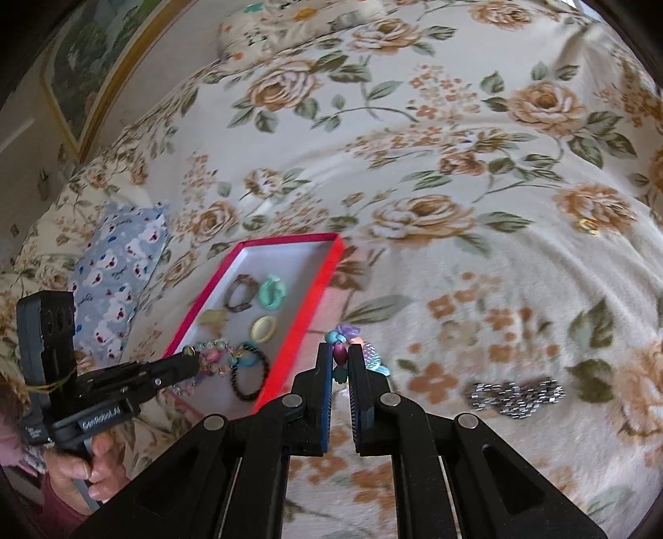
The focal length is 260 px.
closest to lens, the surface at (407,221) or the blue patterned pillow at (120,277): the surface at (407,221)
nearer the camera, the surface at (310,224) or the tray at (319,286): the tray at (319,286)
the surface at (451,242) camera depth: 27.4 cm
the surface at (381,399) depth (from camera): 7.9 cm
